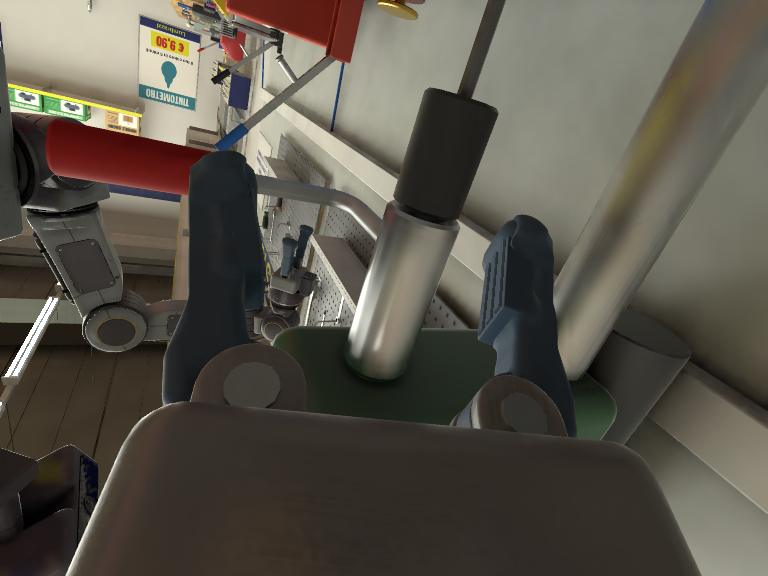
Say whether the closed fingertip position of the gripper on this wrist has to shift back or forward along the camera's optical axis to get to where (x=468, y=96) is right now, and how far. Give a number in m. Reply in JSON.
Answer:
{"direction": "forward", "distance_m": 0.071}

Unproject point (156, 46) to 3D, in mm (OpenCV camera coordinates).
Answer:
(-3909, -4149, 6688)

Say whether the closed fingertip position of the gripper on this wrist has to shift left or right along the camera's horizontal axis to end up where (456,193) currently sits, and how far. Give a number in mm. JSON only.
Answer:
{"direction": "right", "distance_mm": 38}

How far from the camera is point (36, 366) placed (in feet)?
17.28

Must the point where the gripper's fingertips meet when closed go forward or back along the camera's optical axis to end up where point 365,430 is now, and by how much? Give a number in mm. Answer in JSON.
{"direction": "back", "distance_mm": 71}

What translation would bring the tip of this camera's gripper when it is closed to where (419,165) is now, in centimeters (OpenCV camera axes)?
(1.9, -3.8, 7.4)

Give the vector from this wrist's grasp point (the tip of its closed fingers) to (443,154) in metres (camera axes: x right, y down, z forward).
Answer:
(0.030, -0.041, 0.067)

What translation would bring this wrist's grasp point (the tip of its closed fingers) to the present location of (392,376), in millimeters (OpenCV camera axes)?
(6, 79, 125)

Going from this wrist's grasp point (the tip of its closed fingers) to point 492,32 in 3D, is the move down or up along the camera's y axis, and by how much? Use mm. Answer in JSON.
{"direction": "up", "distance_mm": 95}

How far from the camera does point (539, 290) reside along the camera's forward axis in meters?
0.10

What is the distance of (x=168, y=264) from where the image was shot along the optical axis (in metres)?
7.71

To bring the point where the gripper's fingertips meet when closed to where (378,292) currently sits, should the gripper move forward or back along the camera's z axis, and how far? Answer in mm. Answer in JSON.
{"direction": "forward", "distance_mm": 101}

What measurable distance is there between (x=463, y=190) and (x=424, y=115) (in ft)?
0.14

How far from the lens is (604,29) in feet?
1.62

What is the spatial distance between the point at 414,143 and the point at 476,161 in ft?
0.11

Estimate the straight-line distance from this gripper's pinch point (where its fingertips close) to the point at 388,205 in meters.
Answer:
0.10

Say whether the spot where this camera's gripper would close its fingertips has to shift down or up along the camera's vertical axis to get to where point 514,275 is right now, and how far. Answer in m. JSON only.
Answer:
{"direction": "down", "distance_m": 0.020}

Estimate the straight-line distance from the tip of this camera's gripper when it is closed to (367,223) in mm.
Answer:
152

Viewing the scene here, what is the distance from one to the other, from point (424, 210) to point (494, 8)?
0.09 meters

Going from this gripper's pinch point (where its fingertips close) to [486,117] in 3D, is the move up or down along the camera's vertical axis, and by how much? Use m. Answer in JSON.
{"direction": "up", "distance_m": 0.057}
